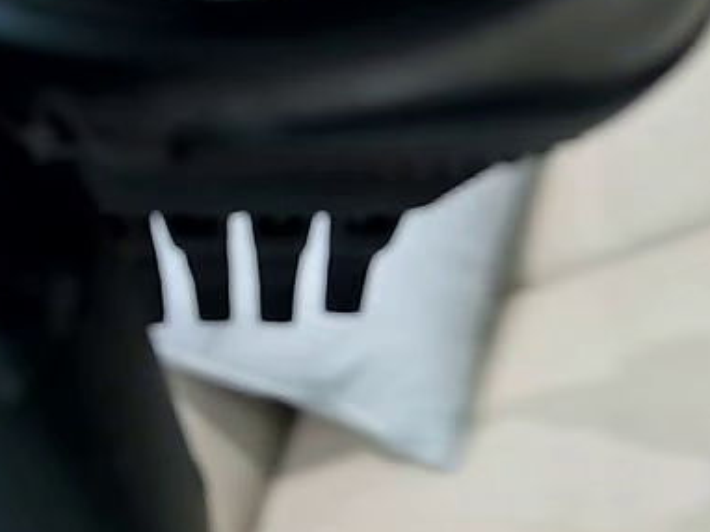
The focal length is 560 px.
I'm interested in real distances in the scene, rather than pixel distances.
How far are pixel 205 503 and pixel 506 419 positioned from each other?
0.310 meters

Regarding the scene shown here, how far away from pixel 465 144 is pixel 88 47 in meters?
0.038

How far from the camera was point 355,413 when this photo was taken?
0.368 meters

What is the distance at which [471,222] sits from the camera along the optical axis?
1.300ft

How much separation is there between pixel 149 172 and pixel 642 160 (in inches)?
17.77

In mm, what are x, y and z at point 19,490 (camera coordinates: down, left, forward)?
(24, 36, 54)

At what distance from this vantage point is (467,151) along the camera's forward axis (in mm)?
65

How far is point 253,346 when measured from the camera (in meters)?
0.404

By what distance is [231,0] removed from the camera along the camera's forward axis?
1.83 inches

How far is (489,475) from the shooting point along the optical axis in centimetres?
34.1

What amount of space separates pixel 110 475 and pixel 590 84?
2.58 inches

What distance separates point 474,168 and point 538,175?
38.0 cm

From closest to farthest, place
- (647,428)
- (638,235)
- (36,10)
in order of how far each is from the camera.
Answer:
(36,10)
(647,428)
(638,235)

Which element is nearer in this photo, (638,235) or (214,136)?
(214,136)

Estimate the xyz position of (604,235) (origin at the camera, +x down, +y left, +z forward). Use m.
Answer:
(-0.019, -0.169, 0.421)

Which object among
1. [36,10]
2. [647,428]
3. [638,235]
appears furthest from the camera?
[638,235]

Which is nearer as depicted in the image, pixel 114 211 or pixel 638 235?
pixel 114 211

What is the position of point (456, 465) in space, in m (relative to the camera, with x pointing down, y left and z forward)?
(0.129, -0.065, 0.362)

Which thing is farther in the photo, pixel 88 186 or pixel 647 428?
pixel 647 428

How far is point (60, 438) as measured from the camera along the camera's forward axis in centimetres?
5.5

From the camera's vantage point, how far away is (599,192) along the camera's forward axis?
0.450 meters

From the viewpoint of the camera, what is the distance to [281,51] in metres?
0.049
